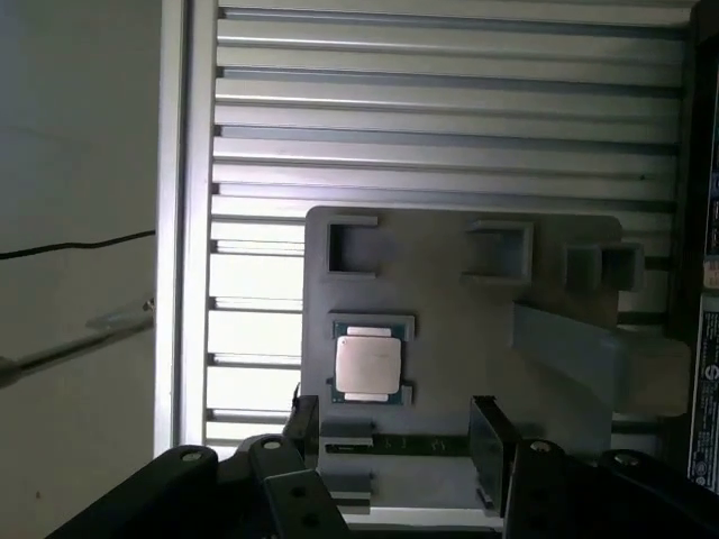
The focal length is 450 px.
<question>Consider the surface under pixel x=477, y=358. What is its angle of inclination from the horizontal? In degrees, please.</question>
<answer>1</answer>
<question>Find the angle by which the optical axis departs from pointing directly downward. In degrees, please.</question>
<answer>2</answer>
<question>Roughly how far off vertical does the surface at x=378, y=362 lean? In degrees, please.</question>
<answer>89</answer>
